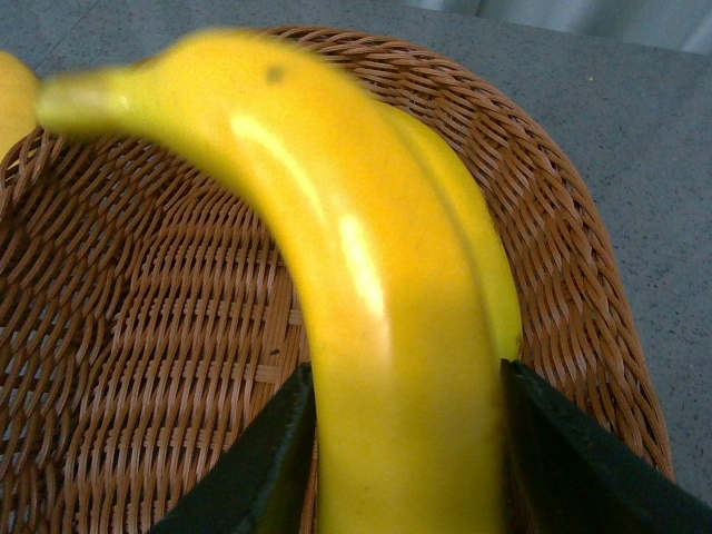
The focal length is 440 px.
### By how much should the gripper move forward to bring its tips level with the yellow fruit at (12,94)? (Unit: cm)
18.5 cm

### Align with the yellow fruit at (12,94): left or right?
left

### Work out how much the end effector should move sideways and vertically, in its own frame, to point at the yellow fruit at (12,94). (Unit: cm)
20.1 cm left, 3.3 cm up

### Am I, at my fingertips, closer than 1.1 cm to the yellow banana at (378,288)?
nope

